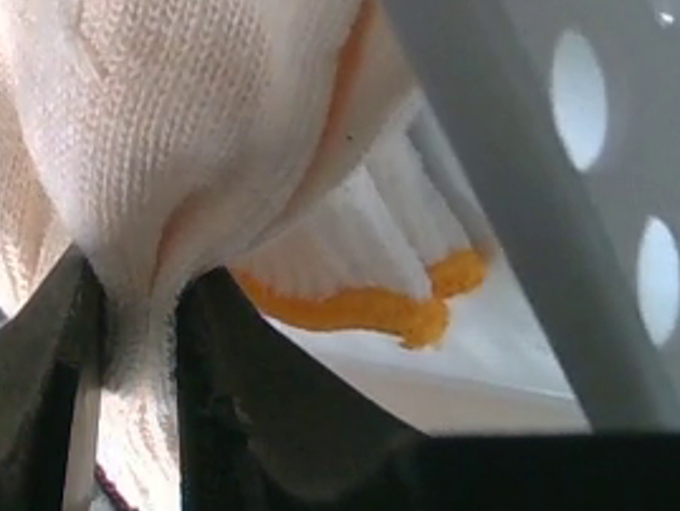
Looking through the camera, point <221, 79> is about 105 mm away.
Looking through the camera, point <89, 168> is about 112 mm away.
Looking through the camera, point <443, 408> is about 219 mm away.
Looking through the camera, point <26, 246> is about 142 mm away.
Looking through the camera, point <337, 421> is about 82 mm away.
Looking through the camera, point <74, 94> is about 109 mm away.
